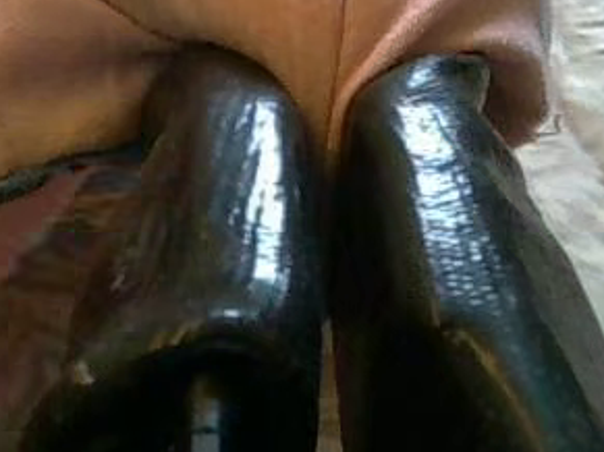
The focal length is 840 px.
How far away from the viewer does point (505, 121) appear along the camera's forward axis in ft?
0.287

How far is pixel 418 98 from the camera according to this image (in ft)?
0.218

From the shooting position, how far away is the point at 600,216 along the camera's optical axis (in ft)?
1.797

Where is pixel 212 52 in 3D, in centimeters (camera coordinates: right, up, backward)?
(-0.9, 1.7, -8.0)

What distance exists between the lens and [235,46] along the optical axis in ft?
0.258

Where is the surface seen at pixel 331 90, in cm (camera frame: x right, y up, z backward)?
(0.2, 1.2, -7.3)

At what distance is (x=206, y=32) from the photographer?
8.1 cm

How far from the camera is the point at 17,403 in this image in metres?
0.435

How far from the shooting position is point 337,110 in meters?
0.072

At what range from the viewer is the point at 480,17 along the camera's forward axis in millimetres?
79

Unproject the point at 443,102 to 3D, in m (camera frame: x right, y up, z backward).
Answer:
(0.011, 0.010, -0.067)

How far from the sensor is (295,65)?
0.074m
